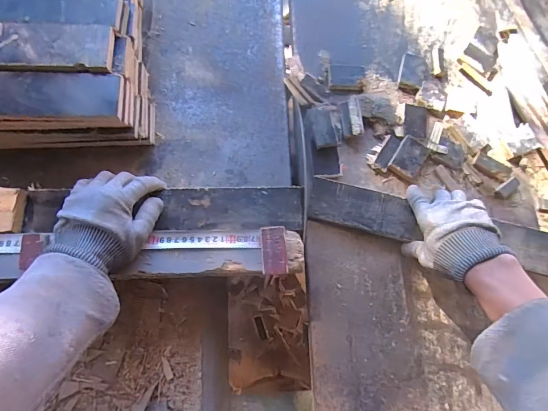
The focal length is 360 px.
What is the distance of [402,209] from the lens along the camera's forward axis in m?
0.54

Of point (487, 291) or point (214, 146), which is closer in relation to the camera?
point (487, 291)

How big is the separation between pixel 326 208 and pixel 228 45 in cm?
32.7

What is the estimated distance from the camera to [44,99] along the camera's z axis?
0.46 meters

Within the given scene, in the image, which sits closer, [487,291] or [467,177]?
[487,291]

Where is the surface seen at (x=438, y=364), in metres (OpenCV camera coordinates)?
(0.236, 0.228, 0.515)

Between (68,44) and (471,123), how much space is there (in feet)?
2.04

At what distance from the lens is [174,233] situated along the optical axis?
47.5cm

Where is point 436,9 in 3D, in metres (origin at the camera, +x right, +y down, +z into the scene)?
(0.300, -0.364, 0.667)

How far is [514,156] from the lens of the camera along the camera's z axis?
23.61 inches

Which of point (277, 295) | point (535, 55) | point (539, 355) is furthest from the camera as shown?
point (535, 55)

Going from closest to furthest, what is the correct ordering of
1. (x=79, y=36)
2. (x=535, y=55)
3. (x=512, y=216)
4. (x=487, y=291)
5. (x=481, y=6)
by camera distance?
1. (x=487, y=291)
2. (x=79, y=36)
3. (x=512, y=216)
4. (x=481, y=6)
5. (x=535, y=55)

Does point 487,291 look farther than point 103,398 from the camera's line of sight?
No

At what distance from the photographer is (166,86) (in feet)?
1.94

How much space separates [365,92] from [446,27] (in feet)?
0.70

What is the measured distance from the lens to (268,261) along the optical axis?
46.2cm

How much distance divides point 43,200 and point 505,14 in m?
1.69

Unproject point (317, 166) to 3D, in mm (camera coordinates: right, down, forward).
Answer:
(67, -61, 559)

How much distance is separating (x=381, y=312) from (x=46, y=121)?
527mm

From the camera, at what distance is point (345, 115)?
59.0 cm

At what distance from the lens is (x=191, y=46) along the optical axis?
0.61 meters

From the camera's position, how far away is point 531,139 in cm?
60.4

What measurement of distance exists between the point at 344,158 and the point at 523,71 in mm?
1305
